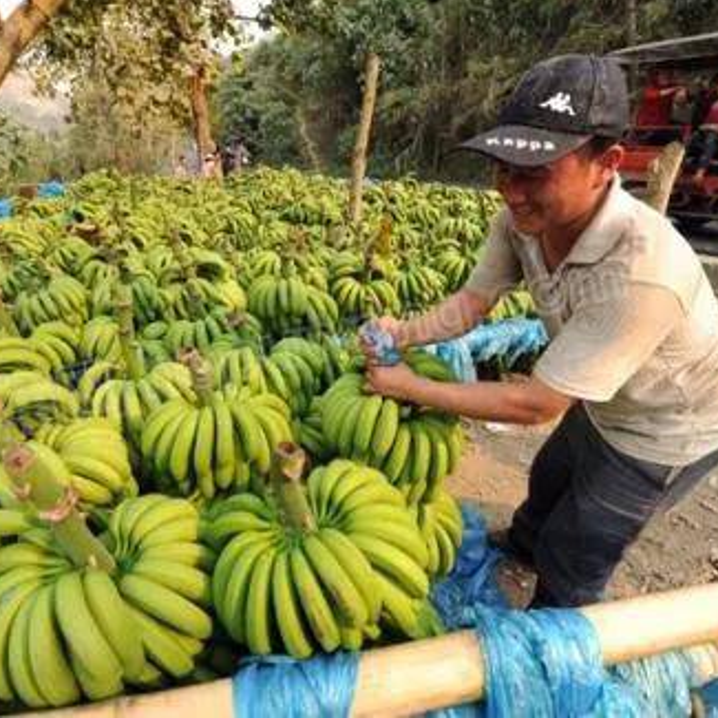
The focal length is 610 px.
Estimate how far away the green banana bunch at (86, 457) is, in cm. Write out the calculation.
Endpoints: (57, 423), (118, 501)
True span ≈ 29.4 cm
Span in the image = √((118 − 57)² + (501 − 423)²) = 99 px
Distance = focal length × true span / span in the image = 610 × 29.4 / 99 = 181.2 cm
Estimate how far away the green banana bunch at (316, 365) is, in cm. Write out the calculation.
Endpoints: (281, 339), (332, 382)
True span ≈ 30.4 cm
Span in the image = √((332 − 281)² + (382 − 339)²) = 67 px
Distance = focal length × true span / span in the image = 610 × 30.4 / 67 = 276.8 cm
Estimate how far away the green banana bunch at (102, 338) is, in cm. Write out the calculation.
Endpoints: (100, 316), (100, 359)
True span ≈ 21.1 cm
Span in the image = 359 − 316 = 43 px
Distance = focal length × true span / span in the image = 610 × 21.1 / 43 = 299.3 cm
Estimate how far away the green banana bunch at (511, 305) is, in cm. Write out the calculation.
Endpoints: (486, 317), (535, 312)
True span ≈ 36.5 cm
Span in the image = √((535 − 486)² + (317 − 312)²) = 49 px
Distance = focal length × true span / span in the image = 610 × 36.5 / 49 = 454.4 cm
